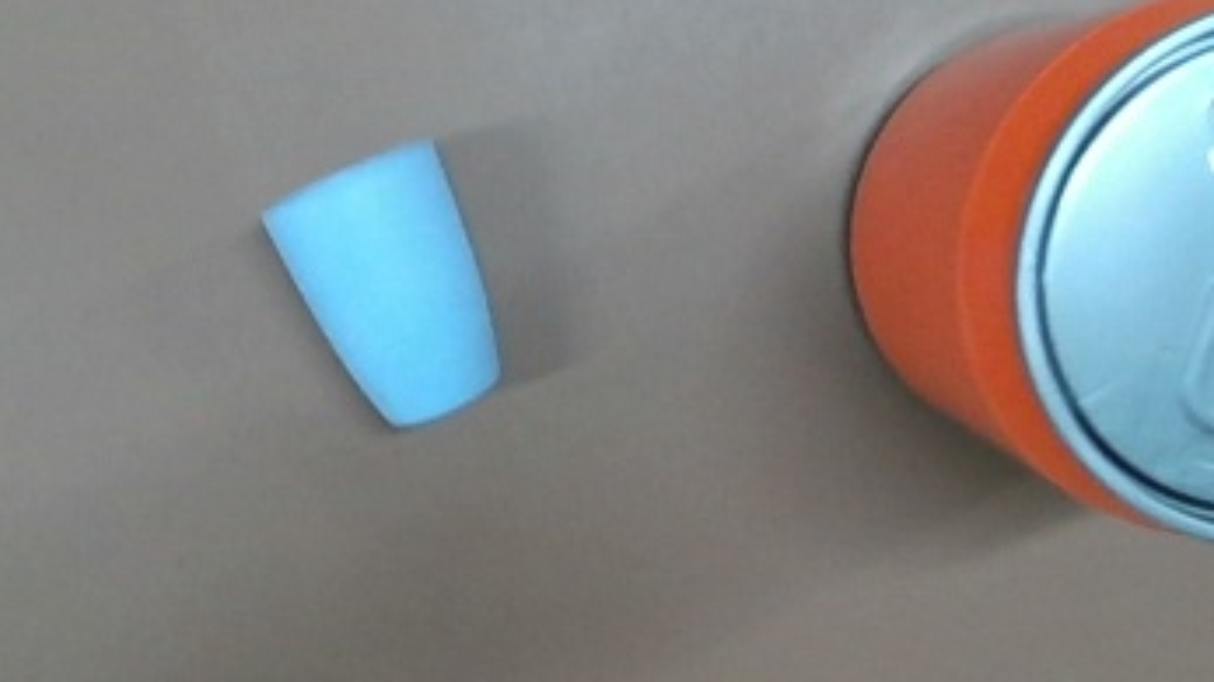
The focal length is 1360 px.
Give the horizontal direction the light-blue cup has to move in to be centred in the image.
Right
Is the light-blue cup too wide for the robot's fingers, which open to 0.15 meters?
No
